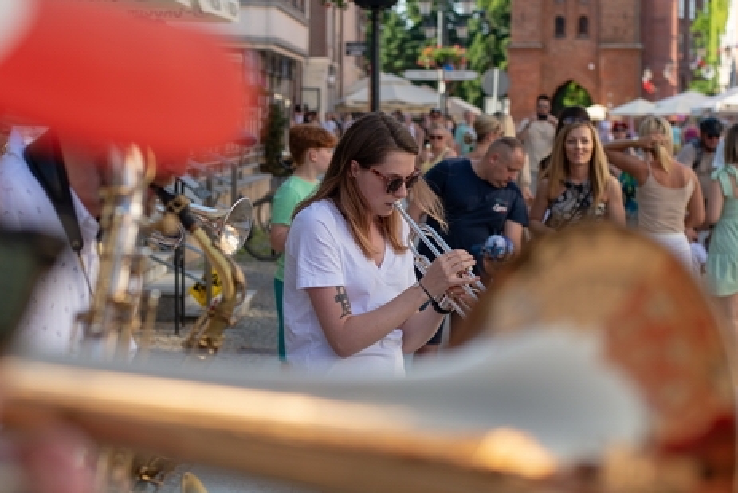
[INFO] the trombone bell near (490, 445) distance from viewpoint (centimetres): 117.2
